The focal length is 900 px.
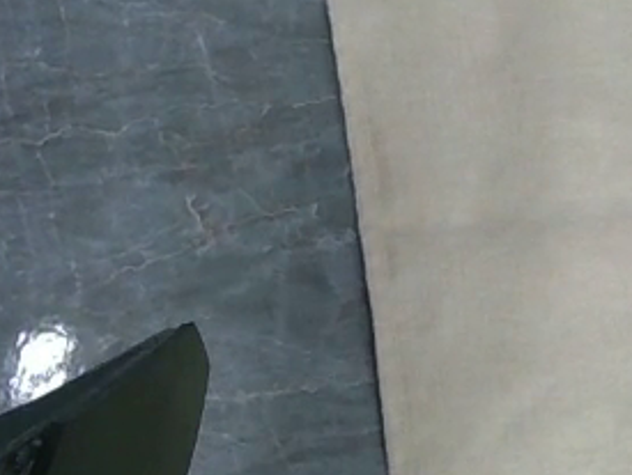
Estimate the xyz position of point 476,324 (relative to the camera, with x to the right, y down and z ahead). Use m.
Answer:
(0.068, 0.037, 0.378)

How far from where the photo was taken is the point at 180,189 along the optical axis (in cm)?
36.4

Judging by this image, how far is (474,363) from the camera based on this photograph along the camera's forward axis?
0.376 meters

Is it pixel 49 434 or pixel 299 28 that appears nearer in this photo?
pixel 49 434

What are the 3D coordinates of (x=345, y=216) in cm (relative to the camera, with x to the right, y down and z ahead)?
(1.3, -0.8, 37.3)

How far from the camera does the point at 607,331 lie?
387mm

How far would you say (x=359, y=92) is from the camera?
378mm

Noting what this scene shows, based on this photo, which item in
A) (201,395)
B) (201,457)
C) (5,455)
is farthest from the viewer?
(201,457)

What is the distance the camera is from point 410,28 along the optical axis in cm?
38.4

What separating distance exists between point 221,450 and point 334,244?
92 millimetres

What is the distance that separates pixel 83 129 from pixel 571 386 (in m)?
0.225

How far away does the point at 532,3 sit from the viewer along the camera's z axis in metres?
0.394

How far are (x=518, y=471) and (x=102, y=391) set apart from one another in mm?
295

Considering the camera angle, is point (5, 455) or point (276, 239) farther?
point (276, 239)

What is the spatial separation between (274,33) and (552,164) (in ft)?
0.433

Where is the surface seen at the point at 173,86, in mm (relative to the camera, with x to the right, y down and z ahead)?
(-54, -59, 367)

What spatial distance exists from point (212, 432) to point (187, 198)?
0.299 feet

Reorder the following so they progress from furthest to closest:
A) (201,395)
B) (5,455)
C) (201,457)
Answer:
1. (201,457)
2. (201,395)
3. (5,455)

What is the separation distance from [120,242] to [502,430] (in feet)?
0.565

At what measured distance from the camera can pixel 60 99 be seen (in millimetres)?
360

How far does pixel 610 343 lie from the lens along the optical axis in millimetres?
387

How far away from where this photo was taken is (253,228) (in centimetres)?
36.7
